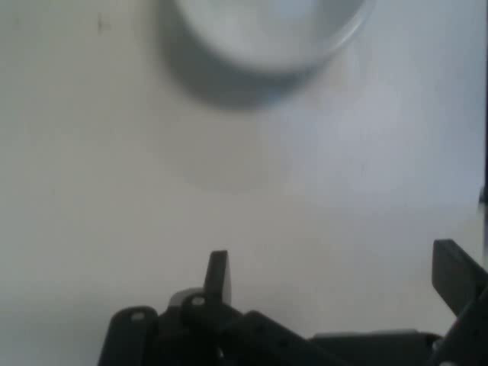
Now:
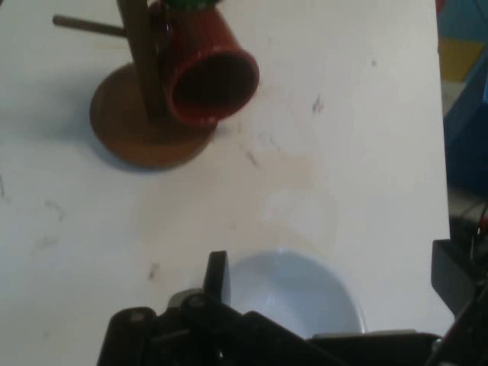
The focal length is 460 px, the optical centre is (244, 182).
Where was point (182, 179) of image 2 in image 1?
out of view
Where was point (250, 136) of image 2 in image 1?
out of view
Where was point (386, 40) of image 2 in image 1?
out of view
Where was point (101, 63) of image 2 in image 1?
out of view
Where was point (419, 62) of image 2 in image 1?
out of view
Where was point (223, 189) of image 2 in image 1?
out of view
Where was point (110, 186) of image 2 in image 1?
out of view
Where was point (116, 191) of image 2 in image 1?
out of view
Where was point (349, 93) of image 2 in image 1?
out of view
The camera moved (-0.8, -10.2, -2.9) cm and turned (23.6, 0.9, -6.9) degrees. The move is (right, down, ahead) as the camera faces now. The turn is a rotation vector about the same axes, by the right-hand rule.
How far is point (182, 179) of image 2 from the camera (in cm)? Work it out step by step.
In image 1: out of view, so can't triangulate
Depth ≈ 51.0 cm
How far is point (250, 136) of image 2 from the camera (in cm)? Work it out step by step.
In image 1: out of view, so can't triangulate
Depth ≈ 54.1 cm
